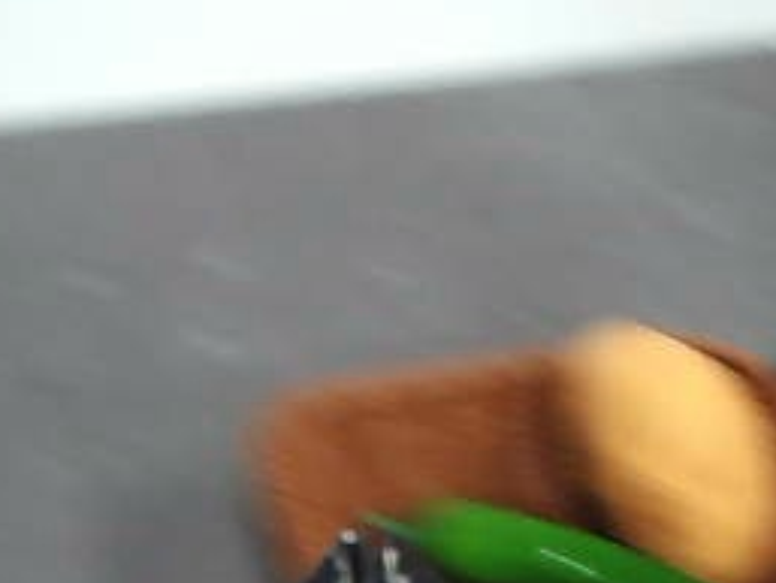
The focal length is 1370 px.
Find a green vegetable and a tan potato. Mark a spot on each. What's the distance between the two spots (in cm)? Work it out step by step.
Green vegetable: pixel (511, 560), depth ≈ 43.9 cm
Tan potato: pixel (686, 457), depth ≈ 44.5 cm
Gap across the image ≈ 6.6 cm
Depth gap = 44.5 − 43.9 = 0.6 cm
Total distance = √(gap across the image² + depth gap²) = √(6.6² + 0.6²) = 6.6 cm
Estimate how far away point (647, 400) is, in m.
0.455
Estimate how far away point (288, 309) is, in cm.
64.5
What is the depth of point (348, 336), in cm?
62.4
